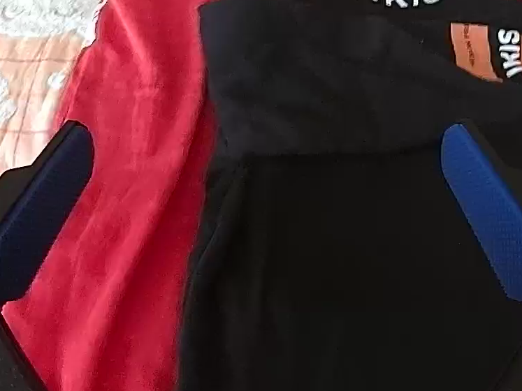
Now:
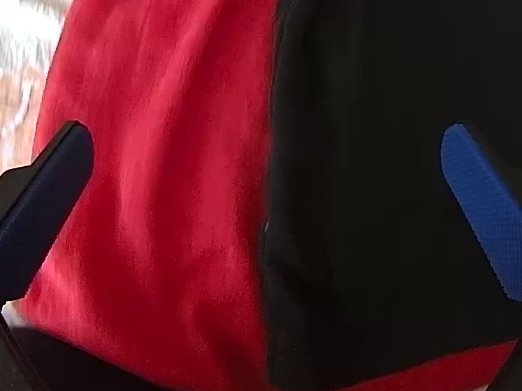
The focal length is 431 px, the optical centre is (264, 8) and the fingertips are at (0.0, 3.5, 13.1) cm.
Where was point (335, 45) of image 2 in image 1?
[235, 300]
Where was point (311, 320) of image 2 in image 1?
out of view
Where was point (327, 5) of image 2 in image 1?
[231, 263]
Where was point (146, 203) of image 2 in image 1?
out of view
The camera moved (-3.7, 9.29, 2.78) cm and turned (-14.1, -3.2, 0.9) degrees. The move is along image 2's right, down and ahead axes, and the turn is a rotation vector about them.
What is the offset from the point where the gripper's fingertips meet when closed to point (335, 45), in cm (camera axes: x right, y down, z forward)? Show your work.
Match in image 1: (235, 300)
Lens distortion: too large to triangulate
Estimated depth: about 21.1 cm
Right of the camera = (x - centre x) * depth / focal length = (335 - 264) * 21.1 / 431 = 3.5 cm
Down from the camera = (y - centre y) * depth / focal length = (45 - 8) * 21.1 / 431 = 1.8 cm
From the fingertips = (right, down, depth) - fingertips = (3.5, 1.8, 21.1) - (0.0, 3.5, 13.1) = (3.5, -1.7, 8.0) cm
Between the fingers? no
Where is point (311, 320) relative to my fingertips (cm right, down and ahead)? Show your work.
Match in image 1: out of view, so can't triangulate
Estimated depth: about 14.8 cm
Right of the camera: about 2.0 cm
Down from the camera: about 13.3 cm
From the fingertips = (right, down, depth) - fingertips = (2.0, 13.3, 14.8) - (0.0, 3.5, 13.1) = (2.0, 9.8, 1.7) cm
Between the fingers? no
